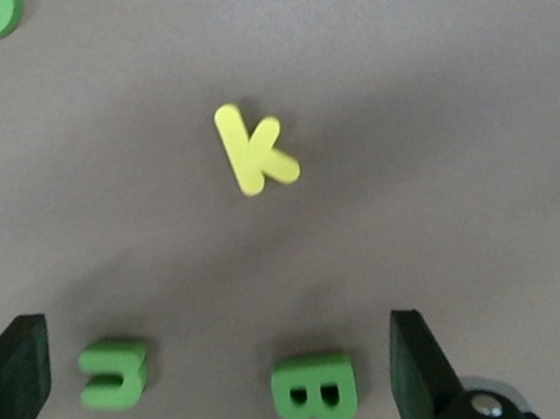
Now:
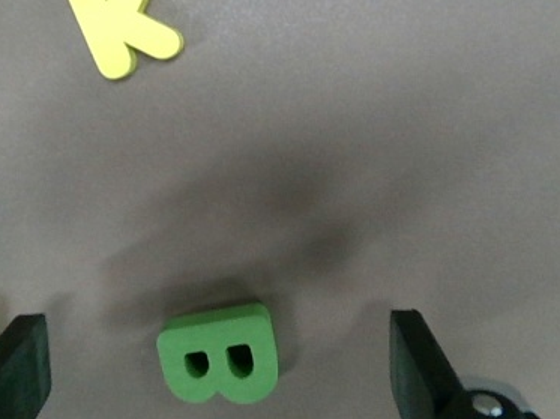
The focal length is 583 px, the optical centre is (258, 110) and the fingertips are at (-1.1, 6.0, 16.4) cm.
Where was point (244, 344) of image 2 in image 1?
[333, 382]
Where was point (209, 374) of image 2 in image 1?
[307, 404]
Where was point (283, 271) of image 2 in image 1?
[361, 327]
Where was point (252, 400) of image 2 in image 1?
out of view
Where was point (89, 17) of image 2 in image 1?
[237, 152]
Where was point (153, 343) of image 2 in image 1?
[268, 381]
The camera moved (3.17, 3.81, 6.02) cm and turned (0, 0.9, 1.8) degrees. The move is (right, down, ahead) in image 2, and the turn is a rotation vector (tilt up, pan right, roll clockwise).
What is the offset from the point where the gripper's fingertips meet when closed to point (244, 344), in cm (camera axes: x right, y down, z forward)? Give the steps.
In image 1: (333, 382)
Lens distortion: small
Corrected for the turn = (333, 382) rotated by (0, -0.9, -1.8) degrees = (332, 379)
Shift in x = 332 - 244 = 88 px
Pixels from centre = 332 - 258 = 74 px
Depth = (focal length × move right - pixels from centre × move ahead) / shift = (583 × 3.17 - 74 × 6.02) / 88 = (1848.11 - 445.48) / 88 = 1402.63 / 88 = 15.9 cm
Right of the camera = (x - centre x) × depth / focal length = (244 - 258) × 15.9 / 583 = -0.4 cm
Down from the camera = (y - centre y) × depth / focal length = (344 - 110) × 15.9 / 583 = 6.4 cm
From the fingertips = (right, down, depth) - fingertips = (-0.4, 6.4, 15.9) - (-1.1, 6.0, 16.4) = (0.7, 0.4, -0.5) cm
Between the fingers? yes
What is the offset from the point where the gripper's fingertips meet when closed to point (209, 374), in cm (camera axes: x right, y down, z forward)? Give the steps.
In image 1: (307, 404)
Lens distortion: small
Corrected for the turn = (307, 404) rotated by (0, -0.9, -1.8) degrees = (307, 402)
Shift in x = 307 - 209 = 98 px
Pixels from centre = 307 - 258 = 49 px
Depth = (focal length × move right - pixels from centre × move ahead) / shift = (583 × 3.17 - 49 × 6.02) / 98 = (1848.11 - 294.98) / 98 = 1553.13 / 98 = 15.8 cm
Right of the camera = (x - centre x) × depth / focal length = (209 - 258) × 15.8 / 583 = -1.3 cm
Down from the camera = (y - centre y) × depth / focal length = (374 - 110) × 15.8 / 583 = 7.2 cm
From the fingertips = (right, down, depth) - fingertips = (-1.3, 7.2, 15.8) - (-1.1, 6.0, 16.4) = (-0.2, 1.2, -0.6) cm
Between the fingers? maybe
